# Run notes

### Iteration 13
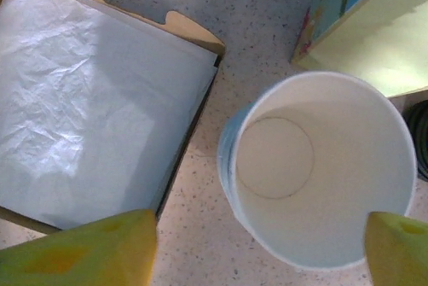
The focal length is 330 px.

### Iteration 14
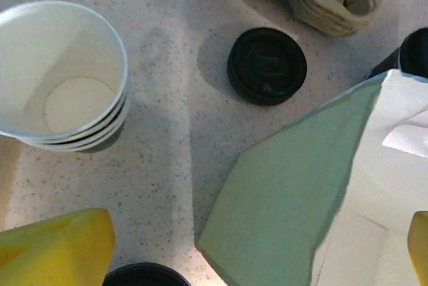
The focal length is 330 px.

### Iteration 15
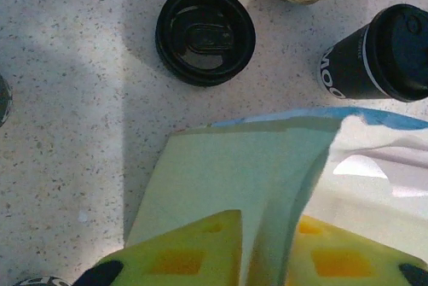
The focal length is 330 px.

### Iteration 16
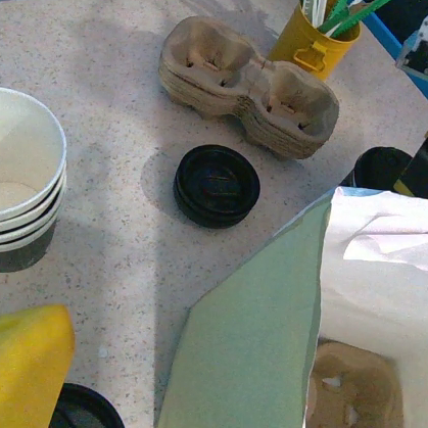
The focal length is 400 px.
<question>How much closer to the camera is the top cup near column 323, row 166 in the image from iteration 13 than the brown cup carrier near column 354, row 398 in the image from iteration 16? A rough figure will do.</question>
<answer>16 centimeters</answer>
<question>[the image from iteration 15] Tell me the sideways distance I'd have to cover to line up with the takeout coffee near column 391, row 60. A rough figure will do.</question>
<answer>11 centimeters right</answer>
